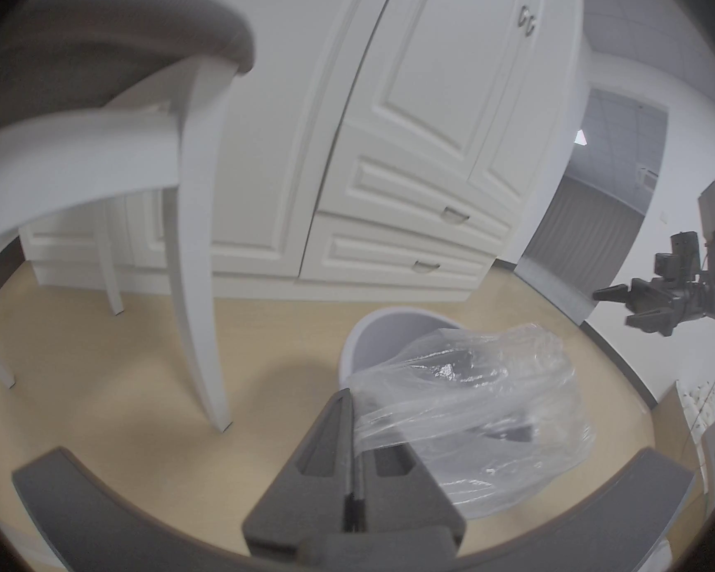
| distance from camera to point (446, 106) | 385 millimeters. |
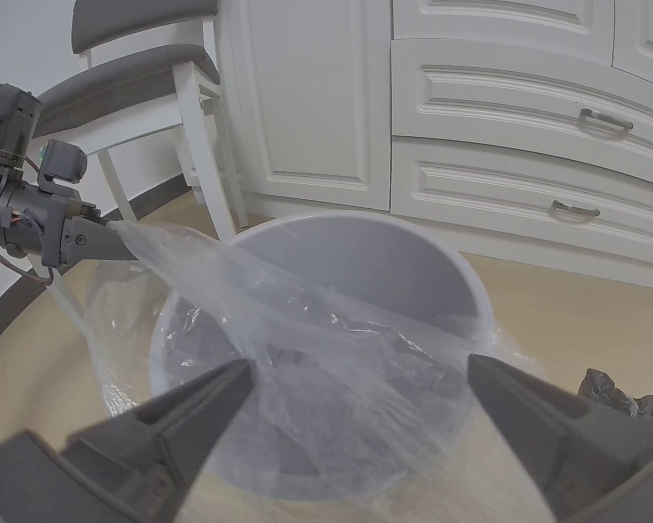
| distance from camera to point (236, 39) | 436 millimeters. |
